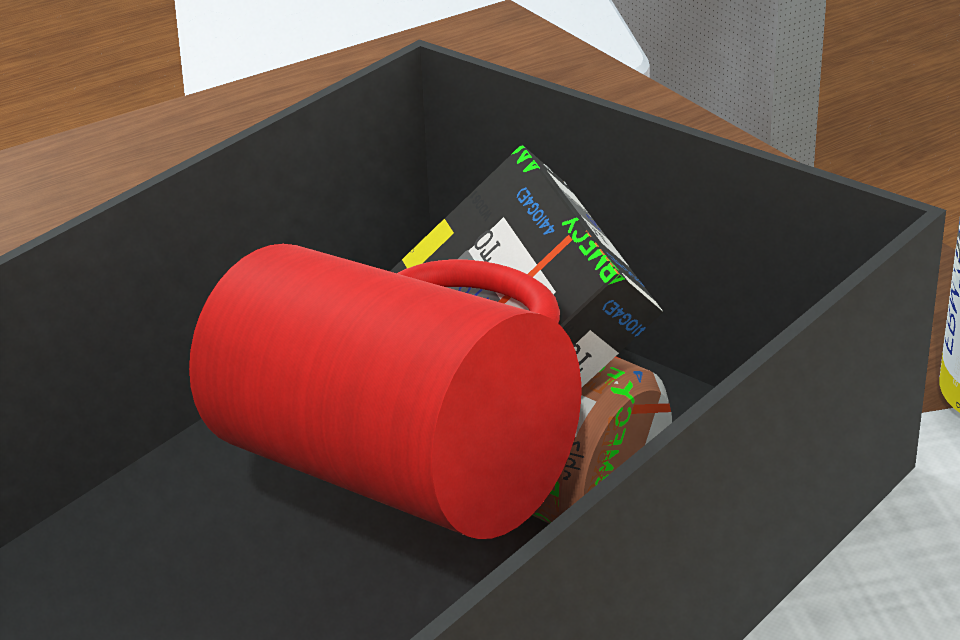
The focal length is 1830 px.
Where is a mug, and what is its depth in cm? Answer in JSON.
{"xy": [393, 381], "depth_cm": 56.1}
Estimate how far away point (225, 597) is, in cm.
68.6
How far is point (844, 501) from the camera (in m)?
0.694
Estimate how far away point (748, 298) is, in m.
0.753
